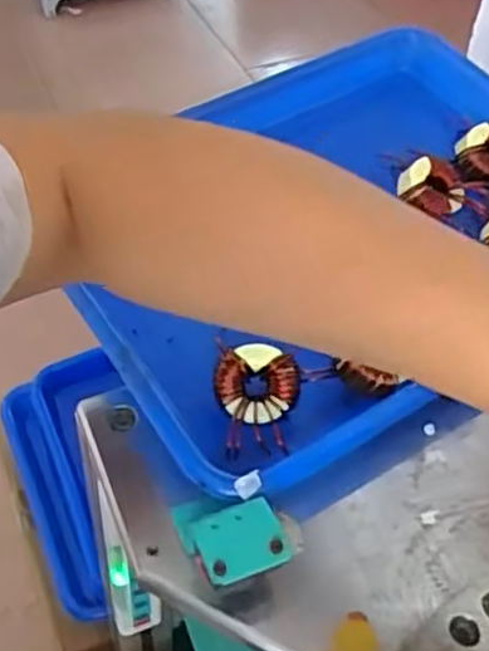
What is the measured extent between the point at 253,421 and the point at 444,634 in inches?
5.05

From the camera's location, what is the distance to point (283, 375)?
0.408 m

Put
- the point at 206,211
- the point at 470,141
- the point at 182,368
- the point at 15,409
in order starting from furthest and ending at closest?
the point at 15,409
the point at 470,141
the point at 182,368
the point at 206,211

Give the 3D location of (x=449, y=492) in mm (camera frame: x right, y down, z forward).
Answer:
(98, 79, 407)

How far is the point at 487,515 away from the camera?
1.314ft

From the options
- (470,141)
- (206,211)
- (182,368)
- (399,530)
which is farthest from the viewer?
(470,141)

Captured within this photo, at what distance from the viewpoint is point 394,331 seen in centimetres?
25.5

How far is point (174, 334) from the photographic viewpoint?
0.448m

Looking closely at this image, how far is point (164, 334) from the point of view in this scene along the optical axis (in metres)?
0.448

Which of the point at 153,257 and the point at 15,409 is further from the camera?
the point at 15,409

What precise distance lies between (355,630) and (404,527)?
0.060 metres

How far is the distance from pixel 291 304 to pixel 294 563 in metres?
0.158

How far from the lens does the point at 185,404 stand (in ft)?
1.391

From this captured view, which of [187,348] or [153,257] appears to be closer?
[153,257]

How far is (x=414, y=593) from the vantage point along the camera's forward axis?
1.221 feet

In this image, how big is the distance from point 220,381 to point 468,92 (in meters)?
0.319

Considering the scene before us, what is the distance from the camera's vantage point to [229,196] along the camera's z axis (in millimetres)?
300

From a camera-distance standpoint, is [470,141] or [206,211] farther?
[470,141]

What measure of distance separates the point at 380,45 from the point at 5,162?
0.395 meters

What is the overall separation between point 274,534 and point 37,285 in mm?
146

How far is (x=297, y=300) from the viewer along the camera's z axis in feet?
0.948

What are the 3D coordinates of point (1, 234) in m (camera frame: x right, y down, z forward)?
(-0.086, -0.032, 0.278)

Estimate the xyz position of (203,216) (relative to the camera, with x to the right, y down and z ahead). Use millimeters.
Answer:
(-16, -42, 306)
